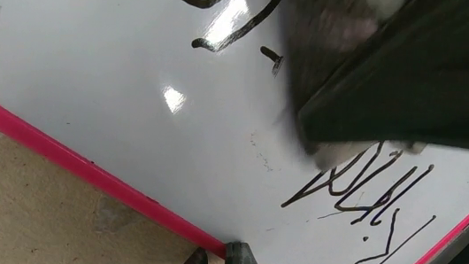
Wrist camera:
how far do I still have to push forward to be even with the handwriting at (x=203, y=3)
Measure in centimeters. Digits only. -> 1.9
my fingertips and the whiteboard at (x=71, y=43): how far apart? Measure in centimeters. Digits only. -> 8.9
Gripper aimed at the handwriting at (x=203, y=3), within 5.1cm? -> no
